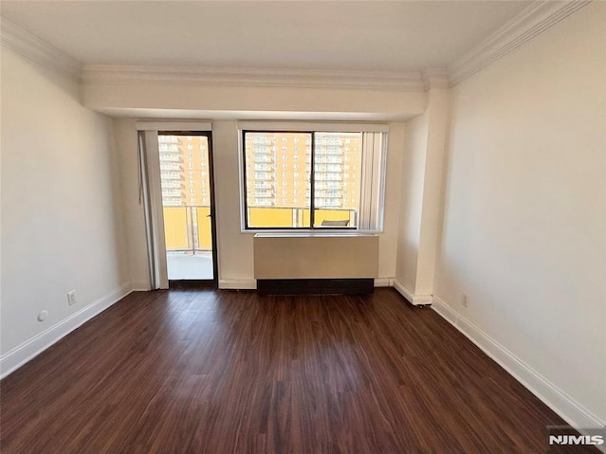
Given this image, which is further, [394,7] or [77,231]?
[77,231]

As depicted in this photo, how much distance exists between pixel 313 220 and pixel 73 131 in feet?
9.02

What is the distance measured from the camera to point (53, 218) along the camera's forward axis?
7.50 feet

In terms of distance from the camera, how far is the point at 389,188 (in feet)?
11.3

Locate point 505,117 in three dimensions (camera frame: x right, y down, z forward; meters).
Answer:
(1.58, -0.86, 2.00)

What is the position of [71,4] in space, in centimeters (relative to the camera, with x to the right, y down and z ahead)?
(-153, -147, 170)

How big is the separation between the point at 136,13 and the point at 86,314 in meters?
2.74

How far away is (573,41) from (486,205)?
1.13 meters

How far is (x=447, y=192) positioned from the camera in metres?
2.73

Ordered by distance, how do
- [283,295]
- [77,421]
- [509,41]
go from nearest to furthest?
[77,421]
[509,41]
[283,295]

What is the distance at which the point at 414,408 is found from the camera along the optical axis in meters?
1.61

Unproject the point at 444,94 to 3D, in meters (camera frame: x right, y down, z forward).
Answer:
(1.49, -1.40, 2.71)

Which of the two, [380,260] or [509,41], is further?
[380,260]

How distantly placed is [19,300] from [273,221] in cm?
247

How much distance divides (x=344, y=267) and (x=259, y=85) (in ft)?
7.63

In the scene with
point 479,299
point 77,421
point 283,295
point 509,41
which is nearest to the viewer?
point 77,421

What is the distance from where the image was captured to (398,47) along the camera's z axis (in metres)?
2.20

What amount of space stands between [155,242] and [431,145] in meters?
3.55

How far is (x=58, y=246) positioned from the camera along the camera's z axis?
2336 mm

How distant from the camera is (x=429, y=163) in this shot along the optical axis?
2801 millimetres

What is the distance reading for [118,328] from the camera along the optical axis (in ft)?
8.26

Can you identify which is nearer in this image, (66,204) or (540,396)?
(540,396)

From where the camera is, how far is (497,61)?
2.06 metres
